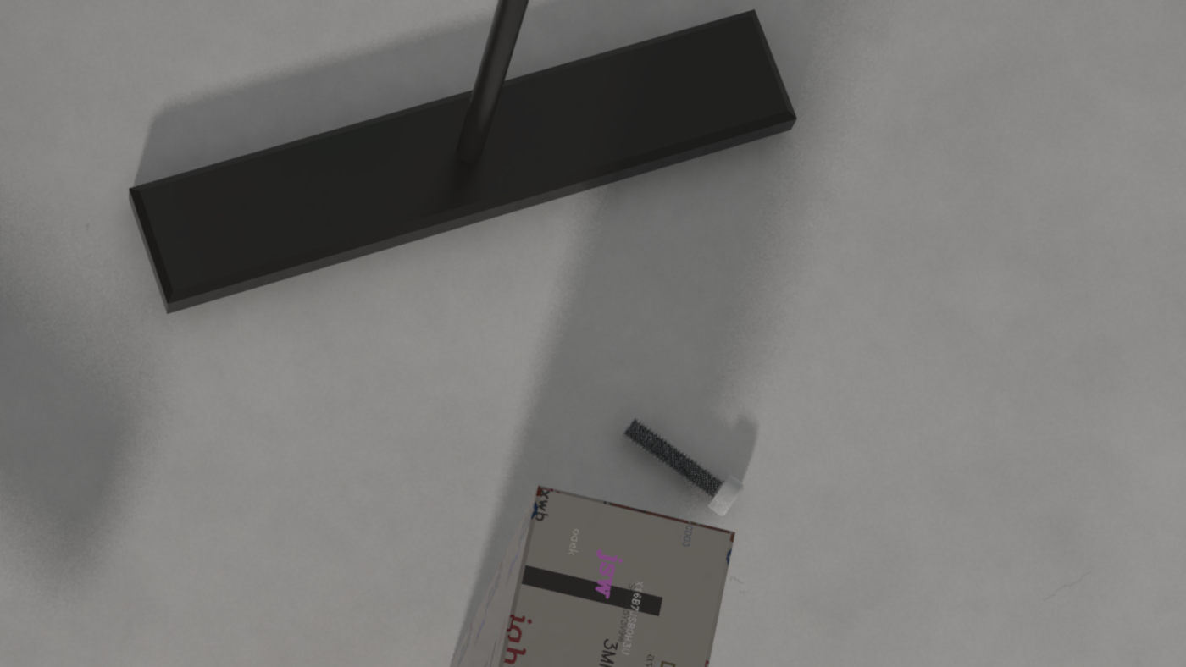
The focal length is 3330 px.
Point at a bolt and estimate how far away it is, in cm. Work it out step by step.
Pixel: (686, 467)
Opposite edges: (628, 425), (734, 501)
Apparent size = √((734 − 628)² + (501 − 425)²) = 130 px
Real size ≈ 3.1 cm
Depth = focal length × real size / apparent size = 3330 × 3.1 / 130 = 79.4 cm
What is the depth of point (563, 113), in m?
0.803
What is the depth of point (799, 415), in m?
0.802
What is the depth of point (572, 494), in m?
0.607
